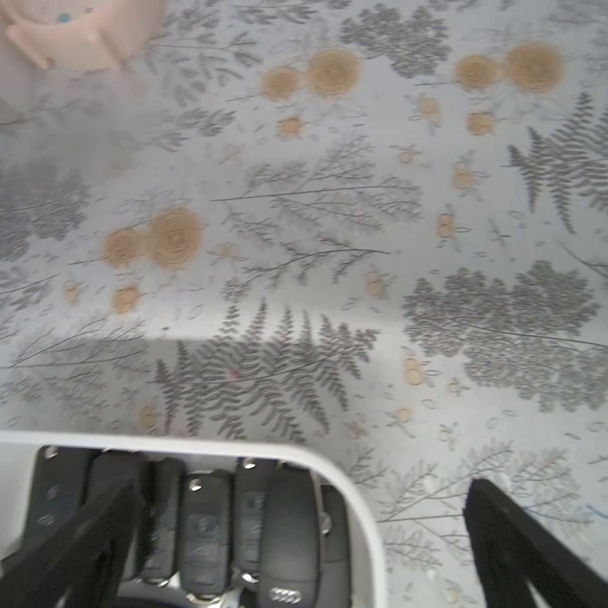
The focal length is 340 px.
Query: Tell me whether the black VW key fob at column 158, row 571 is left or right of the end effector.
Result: left
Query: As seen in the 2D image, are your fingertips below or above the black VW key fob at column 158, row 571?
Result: above
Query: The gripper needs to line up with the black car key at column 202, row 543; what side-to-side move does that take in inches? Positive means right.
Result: -2.3
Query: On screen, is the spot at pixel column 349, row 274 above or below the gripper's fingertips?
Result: above
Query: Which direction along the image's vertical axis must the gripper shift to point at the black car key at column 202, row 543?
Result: down
